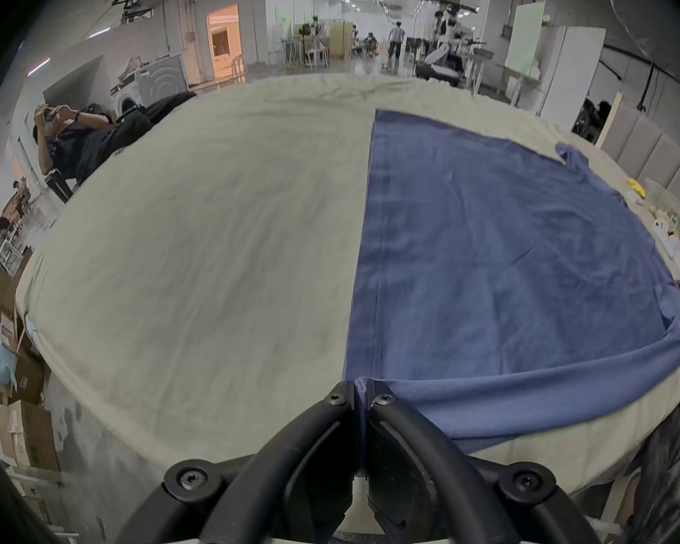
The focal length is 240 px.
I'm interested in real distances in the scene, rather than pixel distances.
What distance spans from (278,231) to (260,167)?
0.121 metres

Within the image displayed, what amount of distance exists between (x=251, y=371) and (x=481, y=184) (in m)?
0.286

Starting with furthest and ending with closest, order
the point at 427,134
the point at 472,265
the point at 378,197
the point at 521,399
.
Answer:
the point at 427,134, the point at 378,197, the point at 472,265, the point at 521,399

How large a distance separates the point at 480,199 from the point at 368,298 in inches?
6.67

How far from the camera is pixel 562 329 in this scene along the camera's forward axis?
4.81 inches

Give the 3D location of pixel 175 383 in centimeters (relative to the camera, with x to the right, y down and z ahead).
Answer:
(-10.7, 6.9, 11.7)

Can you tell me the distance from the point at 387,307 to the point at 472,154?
0.915 ft

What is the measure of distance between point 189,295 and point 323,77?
0.882 metres

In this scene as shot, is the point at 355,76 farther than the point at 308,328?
Yes

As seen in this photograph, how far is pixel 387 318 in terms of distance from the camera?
0.461 ft

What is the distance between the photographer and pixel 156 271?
172 millimetres

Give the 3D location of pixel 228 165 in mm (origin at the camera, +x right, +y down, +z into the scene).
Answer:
(-146, -139, 268)

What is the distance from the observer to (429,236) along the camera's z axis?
180 mm

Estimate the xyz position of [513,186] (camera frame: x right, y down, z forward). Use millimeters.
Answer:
(218, -112, 232)

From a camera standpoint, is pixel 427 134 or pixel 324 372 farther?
pixel 427 134

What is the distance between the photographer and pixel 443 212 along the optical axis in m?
0.197

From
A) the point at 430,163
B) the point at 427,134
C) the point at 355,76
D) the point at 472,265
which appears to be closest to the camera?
the point at 472,265

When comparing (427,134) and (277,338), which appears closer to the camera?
(277,338)

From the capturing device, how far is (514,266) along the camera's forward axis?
159 mm

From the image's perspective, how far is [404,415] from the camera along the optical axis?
2.79 inches

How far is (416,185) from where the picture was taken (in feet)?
0.728

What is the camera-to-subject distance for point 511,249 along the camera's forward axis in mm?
170

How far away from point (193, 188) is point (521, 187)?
16.28 inches
